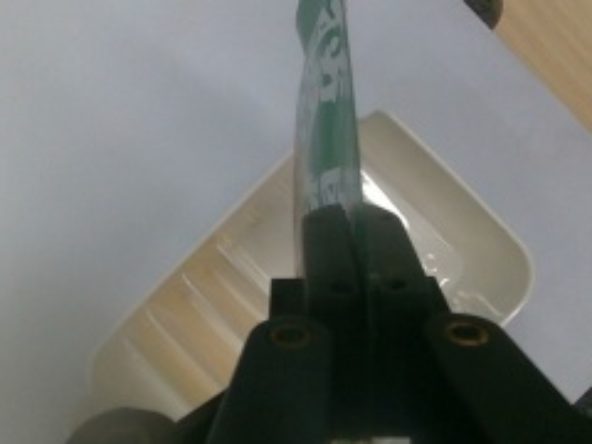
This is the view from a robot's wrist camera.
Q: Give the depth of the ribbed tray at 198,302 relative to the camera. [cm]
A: 35.3 cm
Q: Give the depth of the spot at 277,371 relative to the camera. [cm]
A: 6.6 cm
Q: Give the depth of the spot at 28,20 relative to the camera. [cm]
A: 35.9 cm
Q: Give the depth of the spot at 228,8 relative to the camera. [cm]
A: 35.8 cm
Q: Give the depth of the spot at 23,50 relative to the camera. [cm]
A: 35.9 cm
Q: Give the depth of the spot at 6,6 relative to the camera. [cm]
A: 35.8 cm
